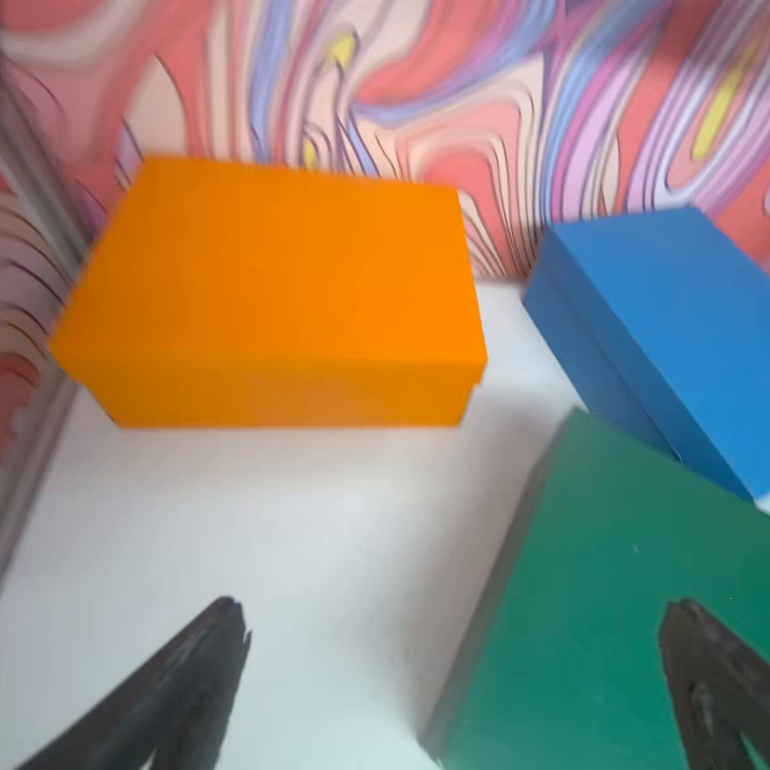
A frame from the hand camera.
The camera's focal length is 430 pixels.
left or right of the gripper, the orange box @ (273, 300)?
left

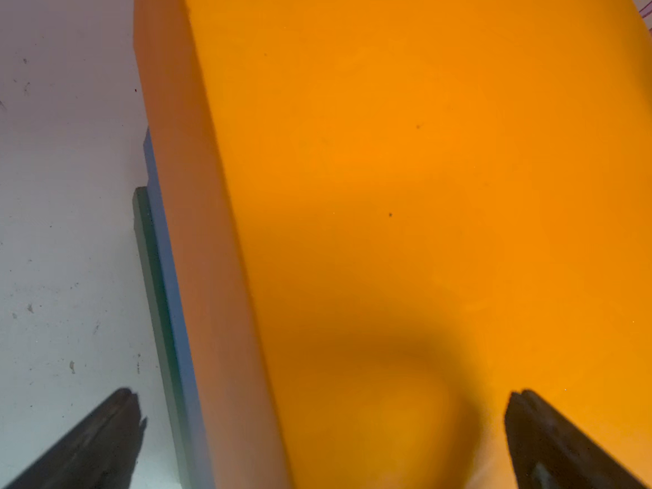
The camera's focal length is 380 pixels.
left or right of the gripper, the orange box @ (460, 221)?
right

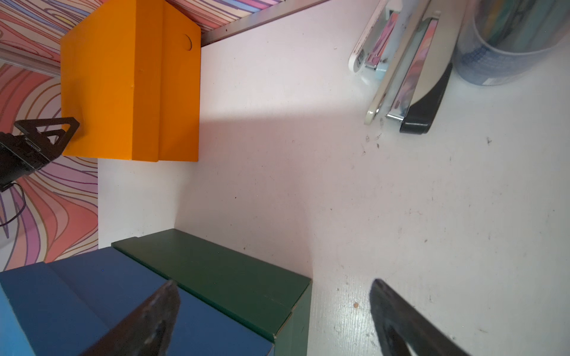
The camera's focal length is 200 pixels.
left or right of the gripper, the orange box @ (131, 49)?
left

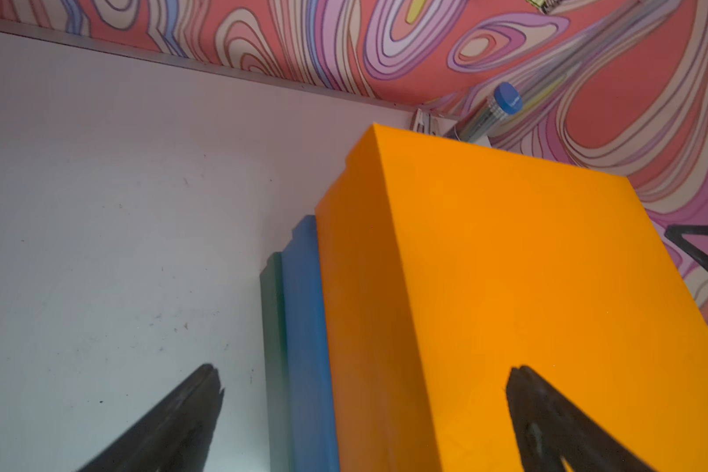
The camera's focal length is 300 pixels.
left or right of the gripper, the orange box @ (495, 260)?
right

